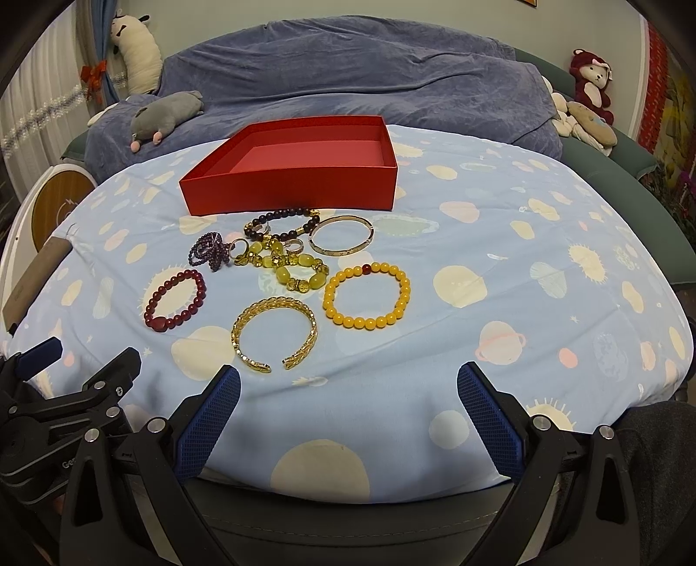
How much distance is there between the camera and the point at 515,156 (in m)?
0.436

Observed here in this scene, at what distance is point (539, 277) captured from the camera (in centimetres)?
20.8

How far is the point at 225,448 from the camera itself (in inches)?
4.96

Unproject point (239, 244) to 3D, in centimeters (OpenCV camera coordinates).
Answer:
(-10.7, -4.7, 24.3)

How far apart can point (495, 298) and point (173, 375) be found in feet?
0.823

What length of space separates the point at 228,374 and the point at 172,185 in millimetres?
419

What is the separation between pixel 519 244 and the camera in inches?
9.49

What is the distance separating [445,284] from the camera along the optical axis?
0.207 m

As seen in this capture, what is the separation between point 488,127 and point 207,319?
1.134m

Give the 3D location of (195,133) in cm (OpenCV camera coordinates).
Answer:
(-61.6, -63.9, 81.2)

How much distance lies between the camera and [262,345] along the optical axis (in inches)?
6.82

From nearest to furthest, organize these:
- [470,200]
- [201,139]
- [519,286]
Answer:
[519,286]
[470,200]
[201,139]

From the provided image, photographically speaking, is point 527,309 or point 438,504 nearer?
point 438,504

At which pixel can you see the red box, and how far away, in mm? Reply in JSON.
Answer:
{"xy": [296, 191], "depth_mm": 259}

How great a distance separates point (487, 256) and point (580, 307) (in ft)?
0.360

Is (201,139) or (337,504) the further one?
(201,139)

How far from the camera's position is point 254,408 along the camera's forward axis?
0.470 ft

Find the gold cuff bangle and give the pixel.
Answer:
(275, 333)

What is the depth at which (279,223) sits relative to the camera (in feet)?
0.859
